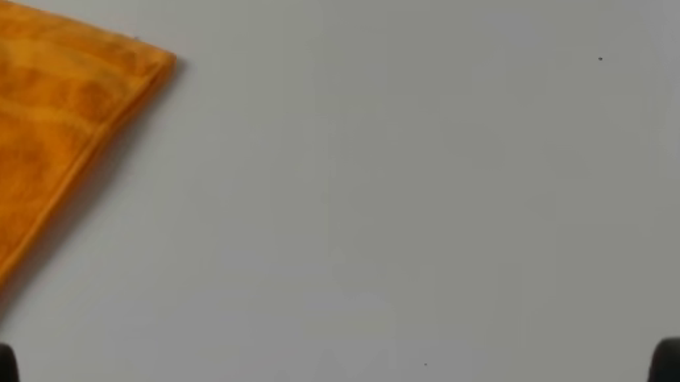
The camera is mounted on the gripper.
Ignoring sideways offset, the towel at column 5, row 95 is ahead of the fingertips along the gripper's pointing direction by 396 mm.
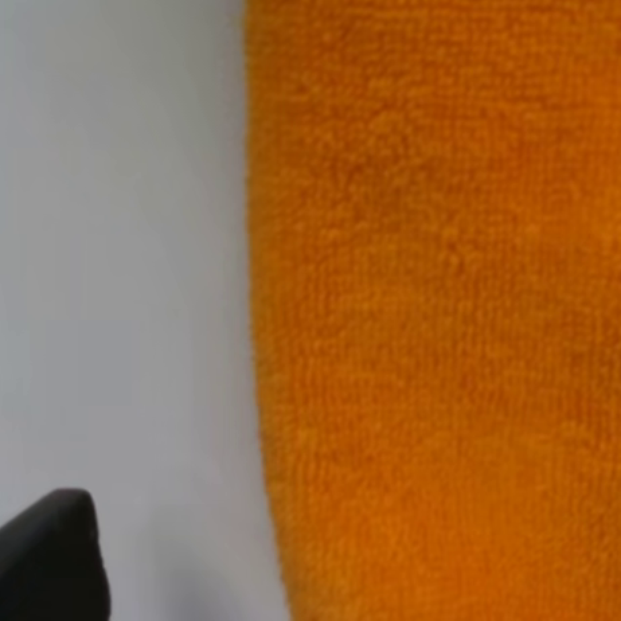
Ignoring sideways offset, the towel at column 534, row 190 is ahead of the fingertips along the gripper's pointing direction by 11 mm.
